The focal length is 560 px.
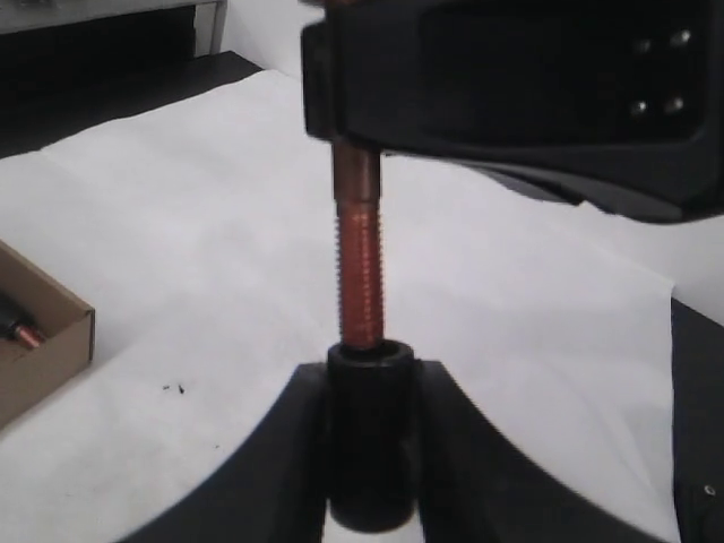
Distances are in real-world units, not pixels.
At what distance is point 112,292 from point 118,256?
0.125 feet

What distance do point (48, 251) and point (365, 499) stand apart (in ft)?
1.262

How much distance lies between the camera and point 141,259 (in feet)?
1.422

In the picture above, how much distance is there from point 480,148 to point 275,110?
2.044 feet

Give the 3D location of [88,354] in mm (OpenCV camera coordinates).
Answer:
(-167, 66, 344)

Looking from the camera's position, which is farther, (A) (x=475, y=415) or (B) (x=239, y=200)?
(B) (x=239, y=200)

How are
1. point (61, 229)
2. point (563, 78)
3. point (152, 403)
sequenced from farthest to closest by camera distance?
point (61, 229) > point (152, 403) > point (563, 78)

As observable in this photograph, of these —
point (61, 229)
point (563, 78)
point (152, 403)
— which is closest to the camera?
point (563, 78)

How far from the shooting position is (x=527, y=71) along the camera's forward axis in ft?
0.289

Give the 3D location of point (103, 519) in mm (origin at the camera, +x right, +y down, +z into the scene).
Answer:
(-134, 141, 291)

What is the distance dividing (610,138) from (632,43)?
0.047 feet

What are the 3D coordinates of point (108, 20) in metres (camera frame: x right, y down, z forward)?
(-0.270, -0.240, 0.598)

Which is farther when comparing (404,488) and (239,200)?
(239,200)

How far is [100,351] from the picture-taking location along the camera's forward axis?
363 millimetres

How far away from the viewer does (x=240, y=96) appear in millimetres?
683

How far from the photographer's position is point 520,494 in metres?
0.070

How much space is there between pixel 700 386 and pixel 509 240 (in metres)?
0.226

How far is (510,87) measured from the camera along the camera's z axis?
0.291 feet

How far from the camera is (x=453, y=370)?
1.466ft

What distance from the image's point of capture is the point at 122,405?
341mm

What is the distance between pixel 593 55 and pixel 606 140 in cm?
1.3

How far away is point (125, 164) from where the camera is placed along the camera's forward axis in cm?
51.4
